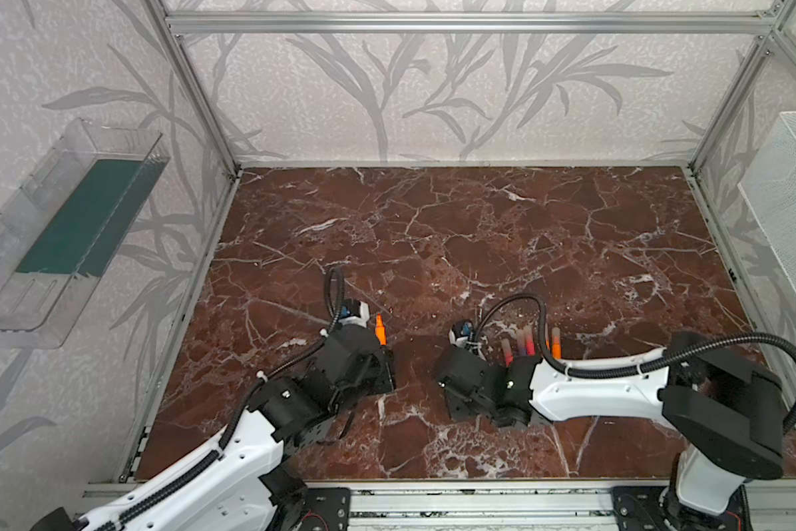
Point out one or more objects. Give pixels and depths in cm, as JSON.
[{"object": "aluminium base rail", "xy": [574, 514], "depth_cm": 76.6}]
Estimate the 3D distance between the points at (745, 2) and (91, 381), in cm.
135.8
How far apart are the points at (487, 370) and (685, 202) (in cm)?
75.3
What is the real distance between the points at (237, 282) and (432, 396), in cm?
47.8
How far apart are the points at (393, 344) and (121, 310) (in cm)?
48.6
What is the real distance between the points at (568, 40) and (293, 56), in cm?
58.6
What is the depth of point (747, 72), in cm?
104.3
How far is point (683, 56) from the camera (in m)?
1.05
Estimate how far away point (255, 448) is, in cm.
52.6
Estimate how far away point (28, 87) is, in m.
0.68
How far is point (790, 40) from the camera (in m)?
0.95
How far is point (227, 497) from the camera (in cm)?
60.2
